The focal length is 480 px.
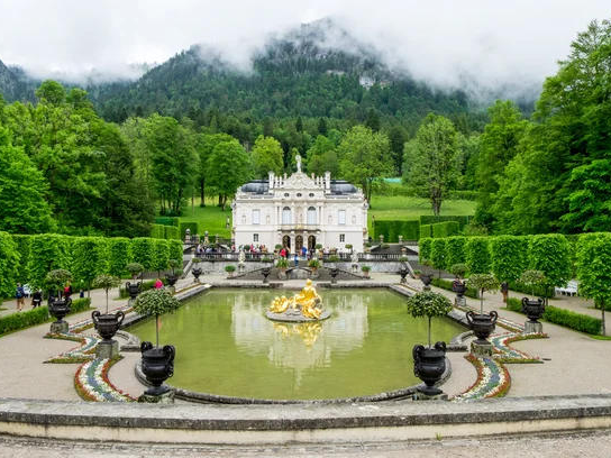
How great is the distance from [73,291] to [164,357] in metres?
24.8

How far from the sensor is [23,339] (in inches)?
656

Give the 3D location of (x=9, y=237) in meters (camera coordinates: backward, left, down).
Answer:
(-18.91, 11.86, 0.34)

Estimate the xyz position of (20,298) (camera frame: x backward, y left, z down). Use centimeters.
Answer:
(-2293, 1383, 335)

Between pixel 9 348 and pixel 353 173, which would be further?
pixel 353 173

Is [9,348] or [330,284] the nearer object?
[9,348]

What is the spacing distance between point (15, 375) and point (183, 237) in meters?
54.3

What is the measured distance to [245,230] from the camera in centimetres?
5898

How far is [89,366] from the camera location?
12777mm

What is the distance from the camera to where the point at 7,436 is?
650 cm

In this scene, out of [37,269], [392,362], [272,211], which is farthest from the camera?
[272,211]

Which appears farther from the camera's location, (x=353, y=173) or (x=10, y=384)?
(x=353, y=173)

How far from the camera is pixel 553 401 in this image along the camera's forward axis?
7300mm

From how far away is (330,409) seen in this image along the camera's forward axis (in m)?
6.79

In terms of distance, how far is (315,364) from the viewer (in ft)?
45.6

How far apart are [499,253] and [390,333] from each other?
35.8 ft

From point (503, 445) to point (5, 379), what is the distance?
37.1 ft

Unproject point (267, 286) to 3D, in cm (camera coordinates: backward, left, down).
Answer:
(-3754, 297, 455)

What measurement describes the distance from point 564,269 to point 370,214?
174 feet

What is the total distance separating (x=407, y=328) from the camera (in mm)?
20001

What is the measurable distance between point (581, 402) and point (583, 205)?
29.8 m

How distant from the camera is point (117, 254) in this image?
3132 centimetres

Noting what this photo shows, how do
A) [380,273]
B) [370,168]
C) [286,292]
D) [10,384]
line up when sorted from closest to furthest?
1. [10,384]
2. [286,292]
3. [380,273]
4. [370,168]
